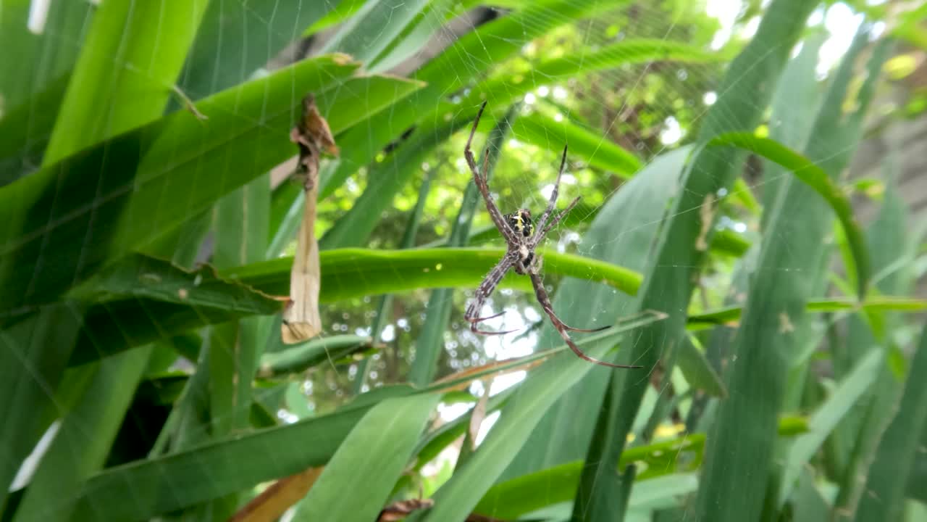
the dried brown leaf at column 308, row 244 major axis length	5.4 cm
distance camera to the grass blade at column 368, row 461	13.6 cm
